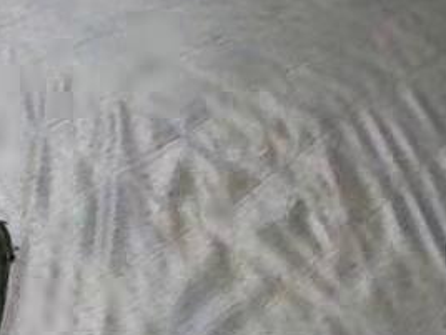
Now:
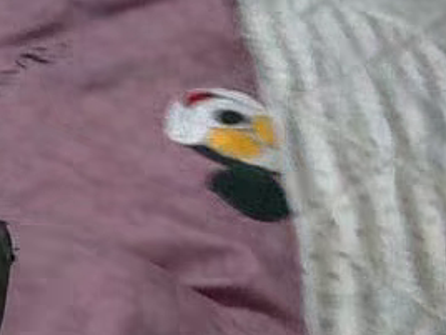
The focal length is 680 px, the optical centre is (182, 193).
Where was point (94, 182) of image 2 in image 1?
out of view
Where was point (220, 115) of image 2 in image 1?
out of view
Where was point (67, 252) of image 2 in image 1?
out of view
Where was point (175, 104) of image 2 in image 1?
out of view
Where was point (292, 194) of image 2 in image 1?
out of view
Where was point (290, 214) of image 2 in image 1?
out of view
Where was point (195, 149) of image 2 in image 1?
out of view
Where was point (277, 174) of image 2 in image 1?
out of view
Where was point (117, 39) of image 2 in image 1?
out of view
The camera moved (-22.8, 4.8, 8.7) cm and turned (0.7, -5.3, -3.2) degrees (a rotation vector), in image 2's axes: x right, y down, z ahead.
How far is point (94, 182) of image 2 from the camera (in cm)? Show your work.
In image 1: out of view, so can't triangulate
Depth ≈ 40.0 cm
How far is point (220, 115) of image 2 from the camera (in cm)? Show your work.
In image 1: out of view, so can't triangulate
Depth ≈ 47.4 cm
